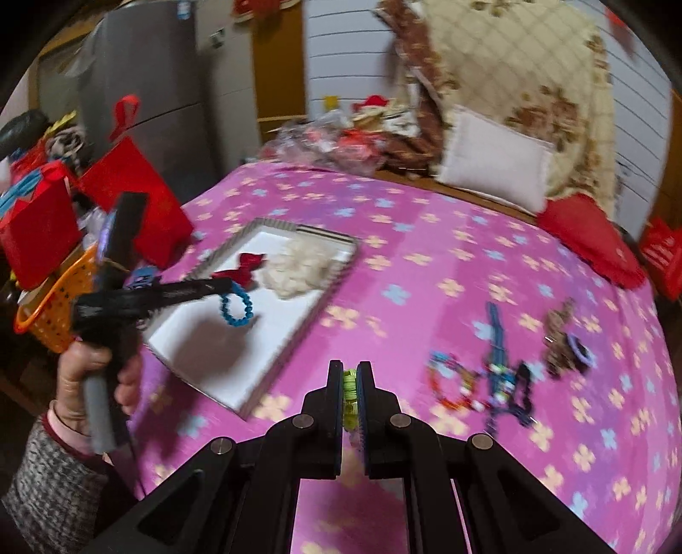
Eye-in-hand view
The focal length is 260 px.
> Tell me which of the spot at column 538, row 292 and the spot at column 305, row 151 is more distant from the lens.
spot at column 305, row 151
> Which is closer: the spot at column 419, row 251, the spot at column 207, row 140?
spot at column 419, row 251
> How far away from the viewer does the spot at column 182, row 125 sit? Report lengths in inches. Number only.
35.9
